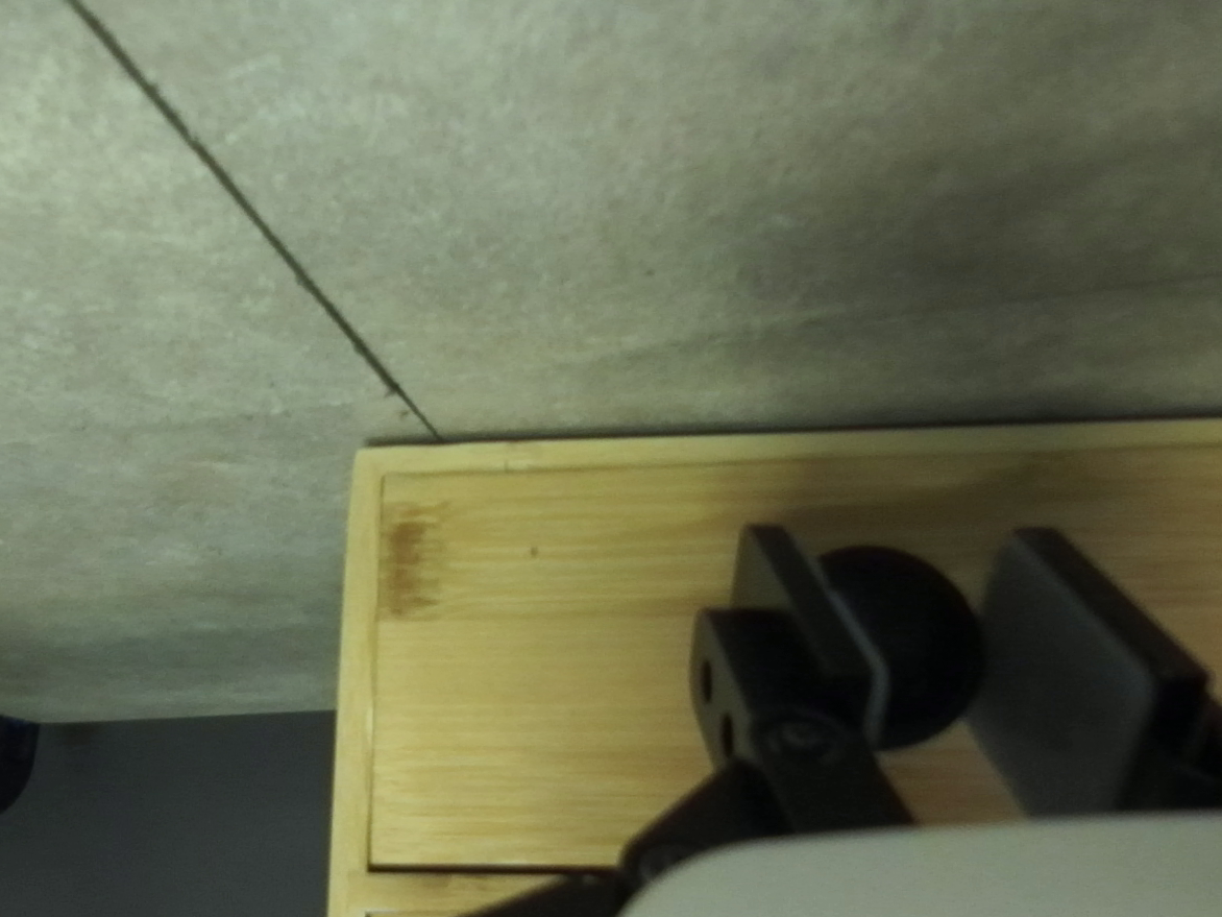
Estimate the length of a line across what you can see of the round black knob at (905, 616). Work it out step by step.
Real span ≈ 2.8 cm
Edges: (886, 546), (938, 732)
Apparent span = √((938 - 886)² + (732 - 546)²) = 193 px
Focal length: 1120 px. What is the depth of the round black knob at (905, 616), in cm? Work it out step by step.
Distance from the camera = focal length × real span / apparent span = 1120 × 2.8 / 193 = 16.2 cm
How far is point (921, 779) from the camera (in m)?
0.180
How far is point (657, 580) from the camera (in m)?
0.195
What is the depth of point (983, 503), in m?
0.191
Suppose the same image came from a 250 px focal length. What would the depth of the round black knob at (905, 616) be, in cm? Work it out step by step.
Distance from the camera = focal length × real span / apparent span = 250 × 2.8 / 193 = 3.6 cm
